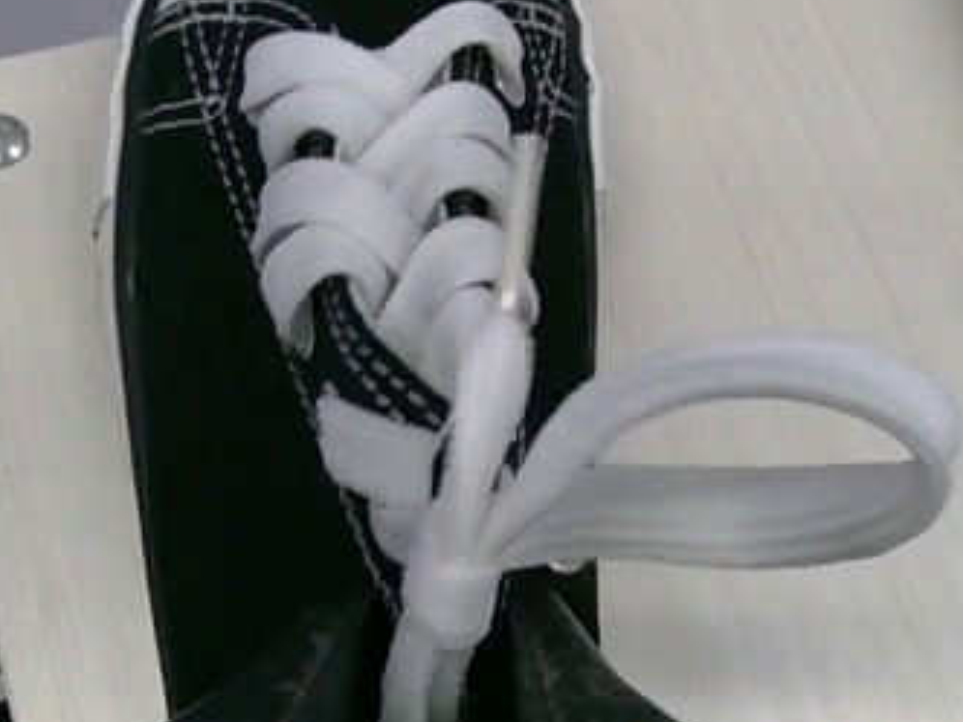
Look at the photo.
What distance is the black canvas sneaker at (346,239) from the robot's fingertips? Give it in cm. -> 4.9 cm
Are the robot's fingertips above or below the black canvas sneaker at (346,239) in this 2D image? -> below
